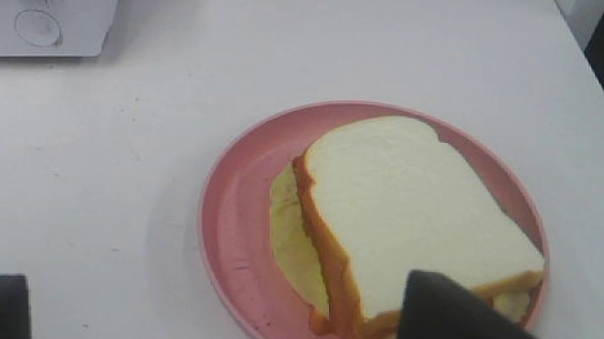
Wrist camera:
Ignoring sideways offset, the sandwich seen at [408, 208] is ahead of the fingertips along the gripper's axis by 23.8 centimetres.
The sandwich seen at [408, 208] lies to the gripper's right.
